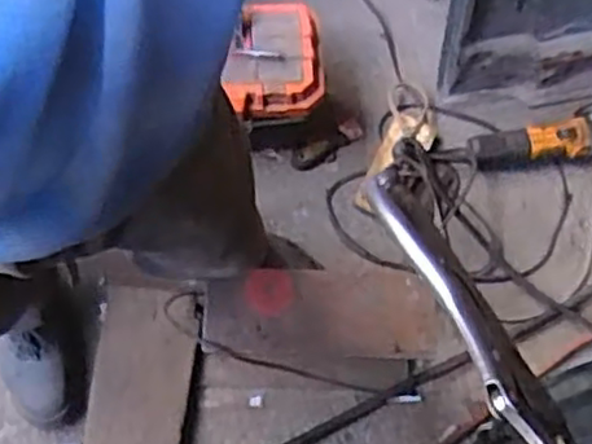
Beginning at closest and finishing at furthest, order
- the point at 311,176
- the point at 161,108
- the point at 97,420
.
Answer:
the point at 161,108 < the point at 97,420 < the point at 311,176

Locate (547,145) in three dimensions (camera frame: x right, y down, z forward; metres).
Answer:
(0.441, -0.132, 1.491)

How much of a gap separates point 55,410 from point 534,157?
0.94 metres

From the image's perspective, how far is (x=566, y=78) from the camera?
1547 millimetres

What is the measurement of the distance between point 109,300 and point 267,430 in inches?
13.53

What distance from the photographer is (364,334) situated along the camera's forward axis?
114.0 cm

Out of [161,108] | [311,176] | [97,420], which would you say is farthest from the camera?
[311,176]

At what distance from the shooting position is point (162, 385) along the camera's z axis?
132.5 centimetres

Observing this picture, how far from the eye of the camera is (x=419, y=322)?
1148 mm

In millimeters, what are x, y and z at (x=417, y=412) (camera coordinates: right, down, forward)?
(200, 314, 1347)

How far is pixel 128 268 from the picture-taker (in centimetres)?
141.5

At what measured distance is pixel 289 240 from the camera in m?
1.45

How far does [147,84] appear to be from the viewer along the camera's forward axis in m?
0.40

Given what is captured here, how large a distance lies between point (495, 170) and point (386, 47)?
0.32m

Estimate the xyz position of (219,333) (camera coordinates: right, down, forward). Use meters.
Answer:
(-0.108, 0.158, 1.154)

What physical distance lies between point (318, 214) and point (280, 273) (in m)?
0.35

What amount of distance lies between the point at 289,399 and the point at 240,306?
291 mm

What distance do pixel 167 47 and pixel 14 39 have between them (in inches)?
2.89

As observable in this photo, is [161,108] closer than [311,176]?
Yes

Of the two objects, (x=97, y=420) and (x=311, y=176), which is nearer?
(x=97, y=420)

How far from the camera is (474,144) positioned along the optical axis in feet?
4.96

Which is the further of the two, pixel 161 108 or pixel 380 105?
pixel 380 105

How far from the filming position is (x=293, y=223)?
1.47 meters
